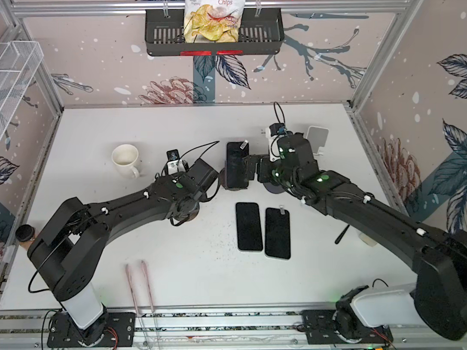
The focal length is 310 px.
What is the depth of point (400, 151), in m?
1.017
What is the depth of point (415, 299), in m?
0.463
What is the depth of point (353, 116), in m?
1.243
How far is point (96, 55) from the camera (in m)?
1.104
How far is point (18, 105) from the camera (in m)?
0.813
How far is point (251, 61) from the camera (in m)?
1.143
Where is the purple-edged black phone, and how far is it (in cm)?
(234, 149), 94.4 cm
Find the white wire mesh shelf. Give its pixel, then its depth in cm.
(11, 65), 91.6 cm
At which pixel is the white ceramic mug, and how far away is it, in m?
(124, 156), 1.004 m
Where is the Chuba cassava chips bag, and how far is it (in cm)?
(214, 12), 87.5 cm
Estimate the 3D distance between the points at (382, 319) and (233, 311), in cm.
33.3
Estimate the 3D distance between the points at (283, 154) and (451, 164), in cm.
49.8
